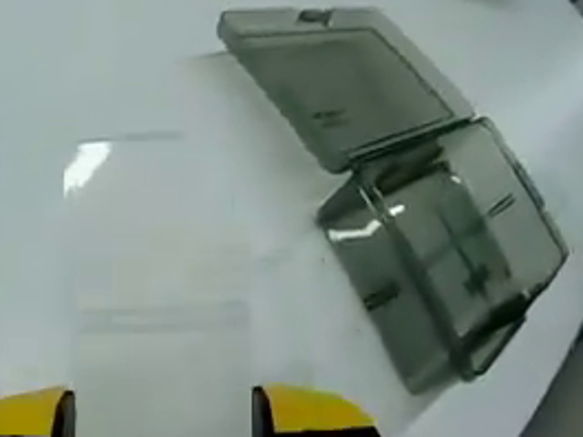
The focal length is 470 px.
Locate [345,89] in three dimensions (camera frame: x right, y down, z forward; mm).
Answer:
(36, -78, 280)

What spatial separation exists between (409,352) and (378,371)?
1.9cm

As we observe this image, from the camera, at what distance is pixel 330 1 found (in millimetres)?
389

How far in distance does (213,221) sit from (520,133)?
0.385 m

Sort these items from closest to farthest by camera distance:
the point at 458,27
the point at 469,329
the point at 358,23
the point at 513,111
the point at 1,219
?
the point at 1,219, the point at 469,329, the point at 358,23, the point at 513,111, the point at 458,27

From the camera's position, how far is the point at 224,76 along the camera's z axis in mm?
272

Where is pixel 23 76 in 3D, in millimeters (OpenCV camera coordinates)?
(-135, -74, 202)

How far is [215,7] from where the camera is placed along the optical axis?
304mm

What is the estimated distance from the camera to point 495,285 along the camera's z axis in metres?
0.308

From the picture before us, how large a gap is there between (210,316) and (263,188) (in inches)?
3.07

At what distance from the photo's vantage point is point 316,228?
9.83 inches

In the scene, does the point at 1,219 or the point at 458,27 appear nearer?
the point at 1,219

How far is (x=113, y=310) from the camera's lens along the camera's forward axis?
0.578ft

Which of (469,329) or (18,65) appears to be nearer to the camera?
(18,65)

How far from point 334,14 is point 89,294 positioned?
25.5cm

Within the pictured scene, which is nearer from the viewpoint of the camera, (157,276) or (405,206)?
(157,276)

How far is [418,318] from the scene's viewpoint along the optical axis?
210mm

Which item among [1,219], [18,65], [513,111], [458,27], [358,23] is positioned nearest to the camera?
[1,219]

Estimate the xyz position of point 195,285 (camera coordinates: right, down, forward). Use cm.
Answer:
(-4.1, 3.0, 20.0)

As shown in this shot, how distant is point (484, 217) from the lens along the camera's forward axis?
33.4 cm

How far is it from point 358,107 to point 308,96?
3.7cm

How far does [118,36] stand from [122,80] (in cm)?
3.8

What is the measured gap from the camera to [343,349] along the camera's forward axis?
22.3cm
